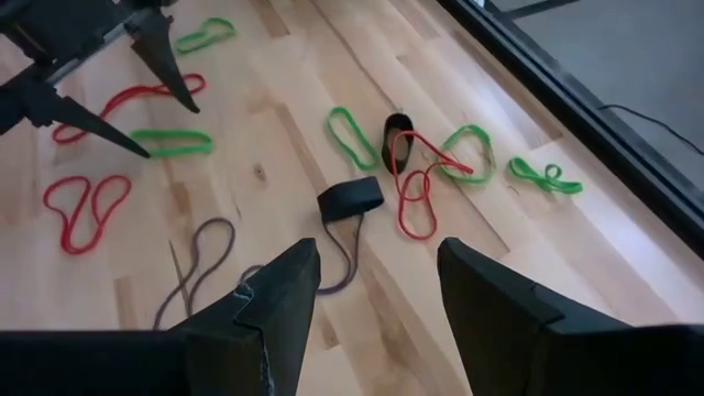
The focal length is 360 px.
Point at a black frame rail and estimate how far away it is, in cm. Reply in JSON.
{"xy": [656, 182], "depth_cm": 28.2}
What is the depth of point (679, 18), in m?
1.74
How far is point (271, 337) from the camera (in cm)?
6.1
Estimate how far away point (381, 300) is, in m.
0.25
